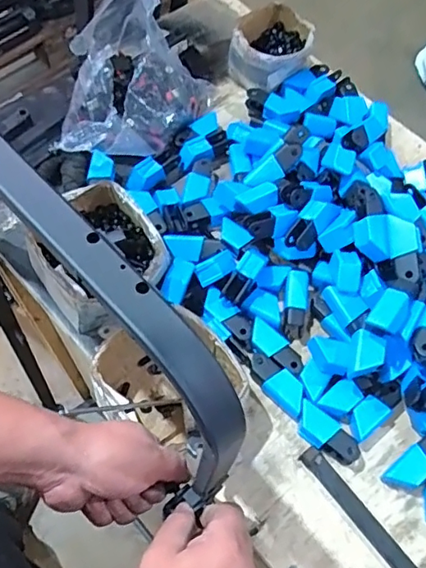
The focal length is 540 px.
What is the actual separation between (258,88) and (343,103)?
0.14 metres

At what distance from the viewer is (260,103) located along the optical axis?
0.84 m

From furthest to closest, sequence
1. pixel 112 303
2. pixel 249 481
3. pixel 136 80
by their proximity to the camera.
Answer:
pixel 136 80, pixel 249 481, pixel 112 303

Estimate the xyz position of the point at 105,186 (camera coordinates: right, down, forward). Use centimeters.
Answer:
(-13.8, -12.4, 69.3)

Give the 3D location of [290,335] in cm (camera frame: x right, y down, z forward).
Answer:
(10.0, 6.6, 68.4)

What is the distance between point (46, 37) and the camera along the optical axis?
1.81 meters

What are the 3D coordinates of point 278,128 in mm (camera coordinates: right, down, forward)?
(98, -232, 812)

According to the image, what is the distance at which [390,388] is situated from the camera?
25.10 inches

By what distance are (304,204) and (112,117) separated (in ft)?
0.94

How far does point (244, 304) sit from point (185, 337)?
12.77 inches

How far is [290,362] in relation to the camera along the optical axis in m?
0.65

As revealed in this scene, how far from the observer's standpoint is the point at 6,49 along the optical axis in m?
1.76

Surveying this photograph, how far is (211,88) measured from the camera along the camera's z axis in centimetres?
86.5

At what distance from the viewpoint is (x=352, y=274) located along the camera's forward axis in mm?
659

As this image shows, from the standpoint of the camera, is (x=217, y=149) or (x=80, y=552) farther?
(x=80, y=552)

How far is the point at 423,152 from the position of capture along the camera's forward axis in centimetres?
86.3

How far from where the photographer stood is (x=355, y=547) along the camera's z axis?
565 mm

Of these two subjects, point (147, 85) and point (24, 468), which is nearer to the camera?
point (24, 468)

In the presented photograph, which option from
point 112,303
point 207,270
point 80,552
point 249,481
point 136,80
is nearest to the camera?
point 112,303

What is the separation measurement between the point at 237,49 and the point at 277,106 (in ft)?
0.35

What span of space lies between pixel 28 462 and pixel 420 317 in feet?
1.46

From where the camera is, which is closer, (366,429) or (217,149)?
(366,429)

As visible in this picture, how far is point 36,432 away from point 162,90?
56.0 centimetres
